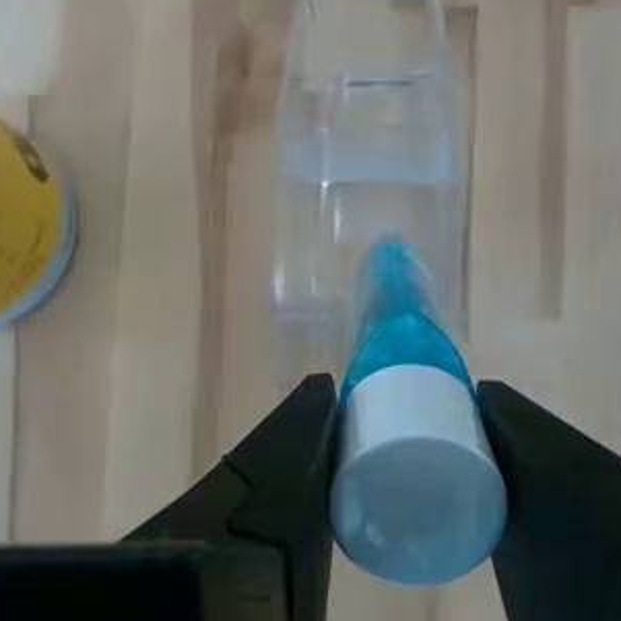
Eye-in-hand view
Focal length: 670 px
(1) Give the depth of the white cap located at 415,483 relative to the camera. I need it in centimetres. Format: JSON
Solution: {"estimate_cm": 8.0}
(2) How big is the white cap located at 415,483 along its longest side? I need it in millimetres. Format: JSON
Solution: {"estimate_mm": 29}
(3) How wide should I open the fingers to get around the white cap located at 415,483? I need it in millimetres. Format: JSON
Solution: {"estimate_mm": 20}
